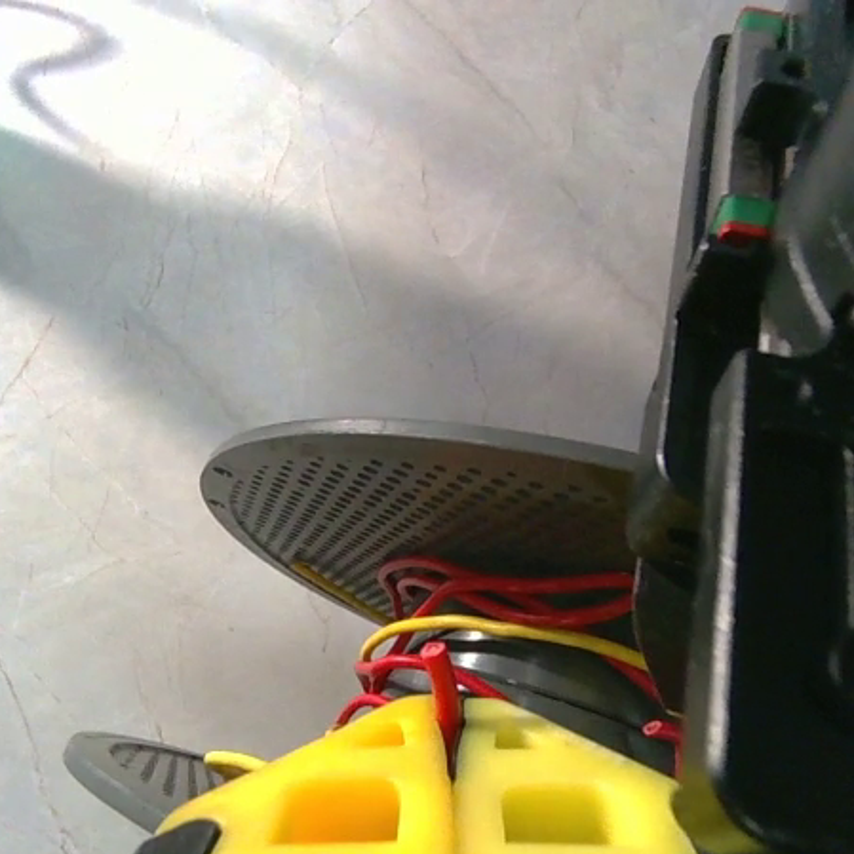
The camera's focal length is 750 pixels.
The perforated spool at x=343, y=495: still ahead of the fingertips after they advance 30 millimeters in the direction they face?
Yes.

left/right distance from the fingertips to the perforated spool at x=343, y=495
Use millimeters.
Left: 21 millimeters.

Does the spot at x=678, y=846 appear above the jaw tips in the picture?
No.

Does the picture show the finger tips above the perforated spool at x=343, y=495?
No.

